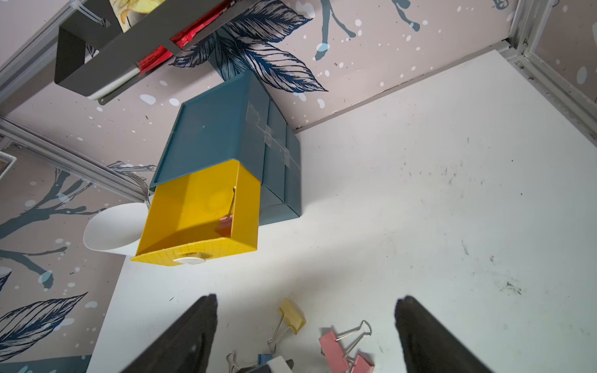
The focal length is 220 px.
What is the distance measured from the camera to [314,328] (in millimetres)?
384

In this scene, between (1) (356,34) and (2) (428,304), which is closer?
(2) (428,304)

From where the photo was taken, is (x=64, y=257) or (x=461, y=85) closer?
(x=461, y=85)

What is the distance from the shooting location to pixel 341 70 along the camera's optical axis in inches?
21.55

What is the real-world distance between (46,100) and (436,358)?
87.1 centimetres

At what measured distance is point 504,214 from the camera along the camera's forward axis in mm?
333

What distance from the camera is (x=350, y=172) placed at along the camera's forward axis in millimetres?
488

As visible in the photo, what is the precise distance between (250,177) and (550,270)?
1.411 feet

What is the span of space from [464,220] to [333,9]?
456 millimetres

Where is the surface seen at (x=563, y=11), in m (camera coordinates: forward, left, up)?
(0.382, -0.489, 0.302)

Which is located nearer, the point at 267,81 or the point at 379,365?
the point at 379,365

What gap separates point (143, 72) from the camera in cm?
34.9

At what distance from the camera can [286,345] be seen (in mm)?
391

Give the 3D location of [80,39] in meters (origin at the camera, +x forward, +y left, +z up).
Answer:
(0.401, 0.392, 0.247)

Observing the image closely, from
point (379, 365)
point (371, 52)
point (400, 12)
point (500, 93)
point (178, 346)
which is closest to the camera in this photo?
point (178, 346)

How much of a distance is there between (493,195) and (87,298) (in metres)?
1.02

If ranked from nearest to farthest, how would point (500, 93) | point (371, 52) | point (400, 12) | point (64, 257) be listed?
point (500, 93)
point (400, 12)
point (371, 52)
point (64, 257)

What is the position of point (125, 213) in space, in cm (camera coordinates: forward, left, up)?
(57.7, 44.3, -6.4)

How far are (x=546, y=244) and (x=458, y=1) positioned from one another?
0.46 m

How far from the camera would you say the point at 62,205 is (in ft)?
2.18

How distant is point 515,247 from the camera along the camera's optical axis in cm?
31.0

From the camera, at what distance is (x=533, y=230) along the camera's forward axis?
309 mm

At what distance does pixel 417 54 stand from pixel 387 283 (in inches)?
19.54
